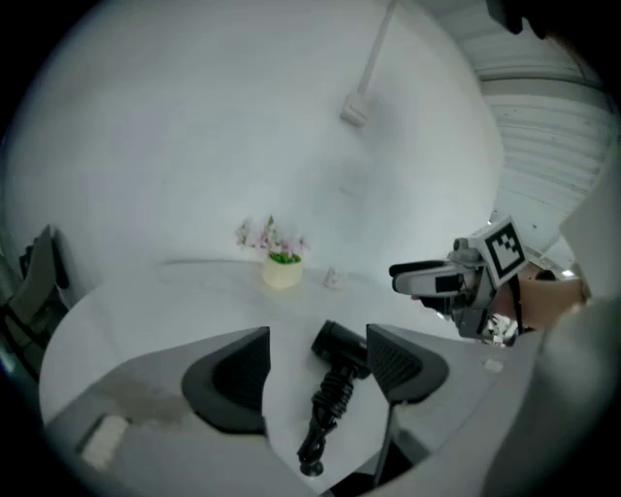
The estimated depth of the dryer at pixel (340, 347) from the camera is 23 centimeters.
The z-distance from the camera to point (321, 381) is 22 centimeters.
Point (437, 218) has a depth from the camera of 69 centimeters.
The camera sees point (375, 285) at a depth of 62 centimeters.
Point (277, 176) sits 42 centimeters from the camera.
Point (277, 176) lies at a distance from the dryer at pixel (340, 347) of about 47 centimeters.
